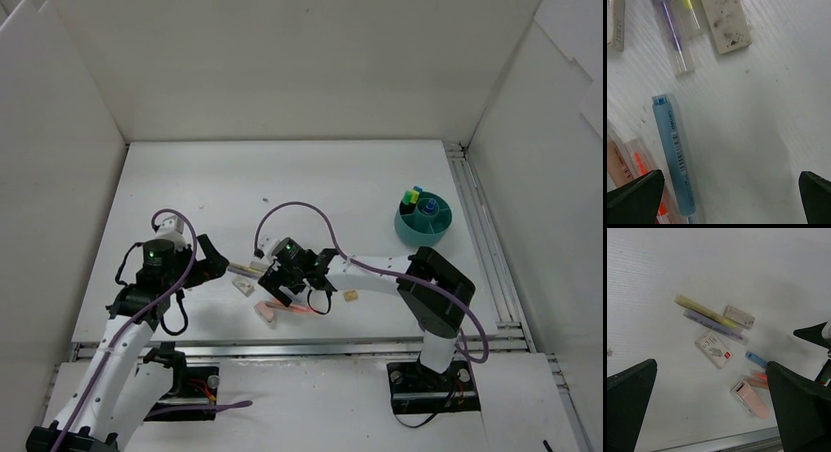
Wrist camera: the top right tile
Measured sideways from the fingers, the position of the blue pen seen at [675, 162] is 3.5 cm left.
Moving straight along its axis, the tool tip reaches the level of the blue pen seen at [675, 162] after 0.7 cm.
